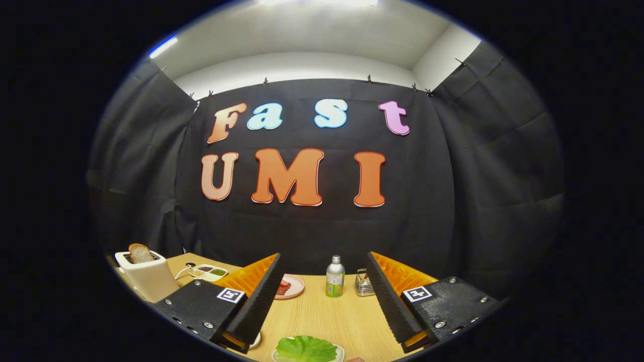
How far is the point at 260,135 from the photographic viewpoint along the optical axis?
3.071 feet

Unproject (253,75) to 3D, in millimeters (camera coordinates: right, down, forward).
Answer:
(-803, -1409, 1268)

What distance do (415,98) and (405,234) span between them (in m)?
1.202

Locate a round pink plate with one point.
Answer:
[295,287]

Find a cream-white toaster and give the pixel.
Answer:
(147, 275)

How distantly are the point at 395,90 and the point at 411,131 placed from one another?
1.743ft

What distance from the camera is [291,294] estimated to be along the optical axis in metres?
0.441

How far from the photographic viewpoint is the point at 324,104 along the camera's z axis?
1.015m

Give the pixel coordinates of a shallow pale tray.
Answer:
(339, 352)

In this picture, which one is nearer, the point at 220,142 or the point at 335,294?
the point at 335,294

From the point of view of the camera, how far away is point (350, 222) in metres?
0.804

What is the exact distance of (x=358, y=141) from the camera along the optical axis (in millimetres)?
927

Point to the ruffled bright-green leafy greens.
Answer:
(306, 348)

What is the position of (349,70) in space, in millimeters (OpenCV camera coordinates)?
(243, -1434, 1326)

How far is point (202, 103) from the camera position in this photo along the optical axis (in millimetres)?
1048

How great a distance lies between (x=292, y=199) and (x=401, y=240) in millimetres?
636

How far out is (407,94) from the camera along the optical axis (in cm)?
107.4

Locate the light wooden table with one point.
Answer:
(322, 314)

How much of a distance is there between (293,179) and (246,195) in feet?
0.963

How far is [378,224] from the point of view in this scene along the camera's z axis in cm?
80.2

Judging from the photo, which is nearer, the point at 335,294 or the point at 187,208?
the point at 335,294

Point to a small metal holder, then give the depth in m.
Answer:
(363, 283), 0.478 m
